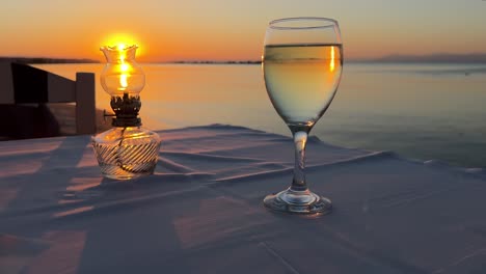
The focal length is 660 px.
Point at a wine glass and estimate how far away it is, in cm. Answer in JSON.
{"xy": [301, 94], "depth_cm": 61.1}
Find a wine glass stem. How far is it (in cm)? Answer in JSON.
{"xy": [299, 161], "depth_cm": 63.3}
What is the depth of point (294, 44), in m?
0.609
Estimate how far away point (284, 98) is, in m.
0.618
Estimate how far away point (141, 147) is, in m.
0.722
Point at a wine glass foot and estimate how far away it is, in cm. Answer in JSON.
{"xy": [298, 202], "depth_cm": 60.8}
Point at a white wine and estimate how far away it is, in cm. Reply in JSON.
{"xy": [302, 80], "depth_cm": 60.5}
